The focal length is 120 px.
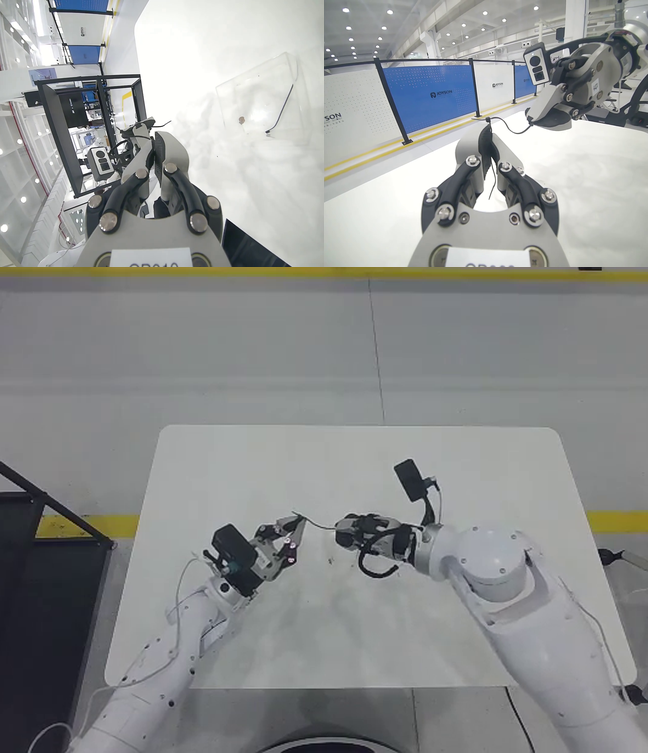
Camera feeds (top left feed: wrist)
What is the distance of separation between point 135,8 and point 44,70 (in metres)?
3.058

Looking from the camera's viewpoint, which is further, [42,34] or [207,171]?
[42,34]

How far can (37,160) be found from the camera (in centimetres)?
379.0

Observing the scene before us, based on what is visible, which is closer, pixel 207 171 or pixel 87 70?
pixel 207 171

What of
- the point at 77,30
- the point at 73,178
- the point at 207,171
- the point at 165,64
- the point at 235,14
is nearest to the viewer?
the point at 235,14

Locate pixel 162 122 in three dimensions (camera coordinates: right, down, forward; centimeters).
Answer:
(1.1, -4.3, 47.2)

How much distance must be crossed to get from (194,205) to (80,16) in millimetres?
3366

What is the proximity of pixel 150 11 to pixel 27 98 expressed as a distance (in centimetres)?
398.6

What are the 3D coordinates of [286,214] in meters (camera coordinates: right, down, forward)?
(0.202, 0.128, 0.174)

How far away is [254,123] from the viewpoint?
0.633 ft

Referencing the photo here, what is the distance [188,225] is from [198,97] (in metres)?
0.274

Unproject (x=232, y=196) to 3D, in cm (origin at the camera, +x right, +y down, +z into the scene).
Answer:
(16.2, 13.9, 26.5)

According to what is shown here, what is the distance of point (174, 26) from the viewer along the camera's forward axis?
29.3 centimetres

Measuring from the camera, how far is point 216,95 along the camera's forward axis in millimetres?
241

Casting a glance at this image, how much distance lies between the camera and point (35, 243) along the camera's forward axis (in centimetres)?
268.7

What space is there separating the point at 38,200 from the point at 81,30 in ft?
16.635

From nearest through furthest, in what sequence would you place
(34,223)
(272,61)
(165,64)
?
(272,61) → (165,64) → (34,223)

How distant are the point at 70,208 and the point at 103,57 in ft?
17.306

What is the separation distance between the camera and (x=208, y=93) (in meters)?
0.258

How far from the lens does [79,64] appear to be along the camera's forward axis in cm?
337.7

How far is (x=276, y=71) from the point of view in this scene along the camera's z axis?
149 mm

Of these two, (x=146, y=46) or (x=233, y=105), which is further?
(x=146, y=46)

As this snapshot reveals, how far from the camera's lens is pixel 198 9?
8.74 inches
